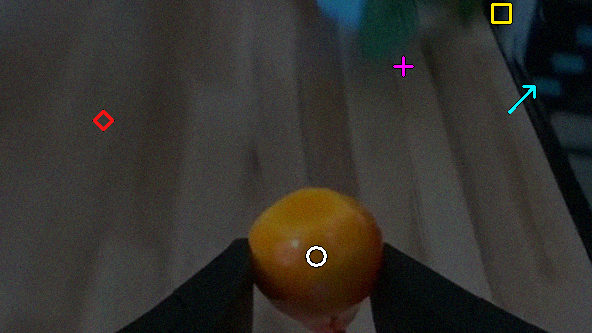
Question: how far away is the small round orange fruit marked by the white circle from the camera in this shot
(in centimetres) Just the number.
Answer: 8.7

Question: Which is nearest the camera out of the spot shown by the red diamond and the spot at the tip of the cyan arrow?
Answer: spot shown by the red diamond

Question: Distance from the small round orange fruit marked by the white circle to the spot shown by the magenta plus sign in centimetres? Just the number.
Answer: 37.7

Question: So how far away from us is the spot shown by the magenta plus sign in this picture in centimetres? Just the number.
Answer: 43.2

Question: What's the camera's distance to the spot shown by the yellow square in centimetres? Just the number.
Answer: 50.3

